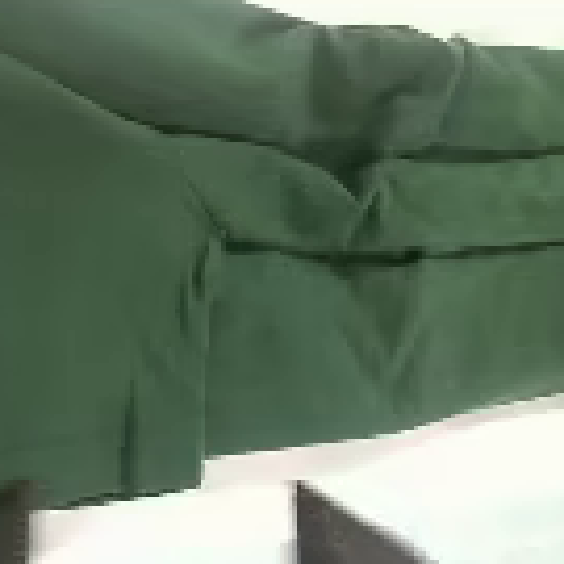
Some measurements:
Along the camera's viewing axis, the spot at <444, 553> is 43.7 cm out.
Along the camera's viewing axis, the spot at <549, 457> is 48.1 cm out.
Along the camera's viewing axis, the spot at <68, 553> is 32.8 cm out.
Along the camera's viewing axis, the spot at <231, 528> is 37.1 cm out.
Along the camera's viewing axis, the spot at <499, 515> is 45.9 cm out.
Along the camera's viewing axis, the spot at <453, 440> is 44.5 cm out.
